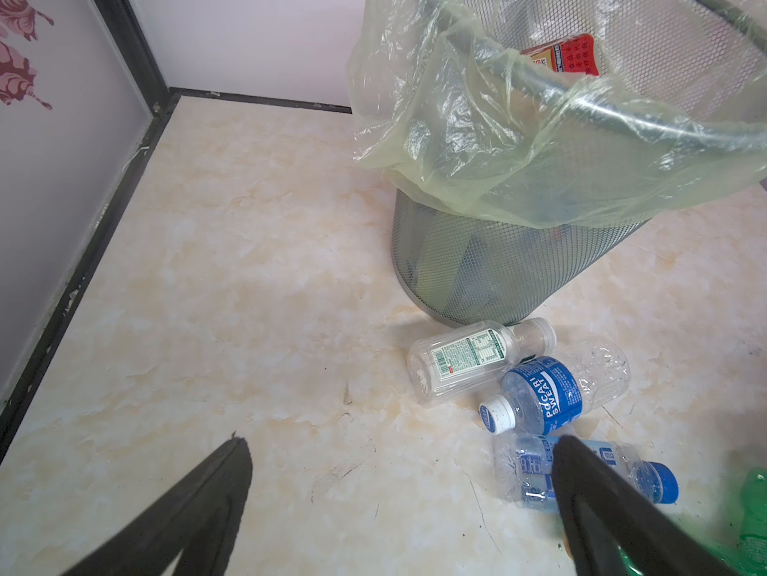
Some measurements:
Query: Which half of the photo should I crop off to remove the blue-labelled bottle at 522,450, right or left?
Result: Right.
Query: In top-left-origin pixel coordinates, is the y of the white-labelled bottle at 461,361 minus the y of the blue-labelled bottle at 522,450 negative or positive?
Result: Negative.
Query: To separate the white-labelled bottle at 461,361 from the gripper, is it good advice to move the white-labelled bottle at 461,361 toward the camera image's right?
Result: Yes.
